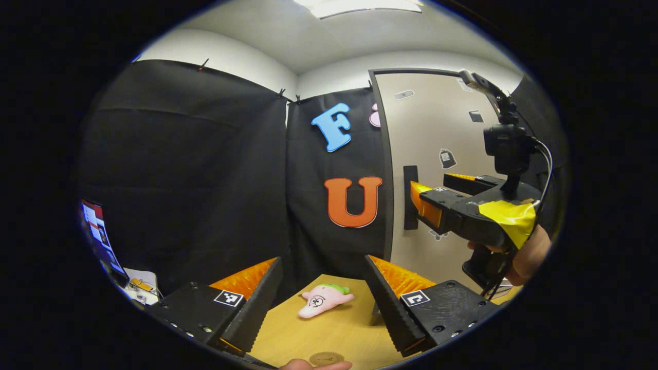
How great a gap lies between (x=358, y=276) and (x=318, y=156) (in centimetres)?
83.4

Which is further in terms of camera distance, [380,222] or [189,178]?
[380,222]

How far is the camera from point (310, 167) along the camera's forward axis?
0.971 meters

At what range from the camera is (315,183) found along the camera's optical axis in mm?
946

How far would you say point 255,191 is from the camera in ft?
2.626

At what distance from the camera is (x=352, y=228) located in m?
0.836

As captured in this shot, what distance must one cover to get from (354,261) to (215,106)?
1.190m

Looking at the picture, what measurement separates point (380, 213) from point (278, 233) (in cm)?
58.3

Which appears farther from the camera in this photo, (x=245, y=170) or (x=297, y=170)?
(x=297, y=170)

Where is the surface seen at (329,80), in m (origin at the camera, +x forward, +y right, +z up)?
(1.449, 0.021, 1.328)

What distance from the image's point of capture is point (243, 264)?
2.239 feet

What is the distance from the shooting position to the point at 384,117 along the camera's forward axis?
35.2 cm

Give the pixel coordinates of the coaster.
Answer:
[326, 358]

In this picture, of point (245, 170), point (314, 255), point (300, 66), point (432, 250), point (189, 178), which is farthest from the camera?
point (300, 66)

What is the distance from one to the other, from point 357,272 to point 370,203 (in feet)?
1.501

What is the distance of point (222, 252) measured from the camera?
1.984 feet

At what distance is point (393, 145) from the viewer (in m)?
0.344

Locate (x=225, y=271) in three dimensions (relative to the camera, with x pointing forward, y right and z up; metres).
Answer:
(0.591, -0.496, -0.466)
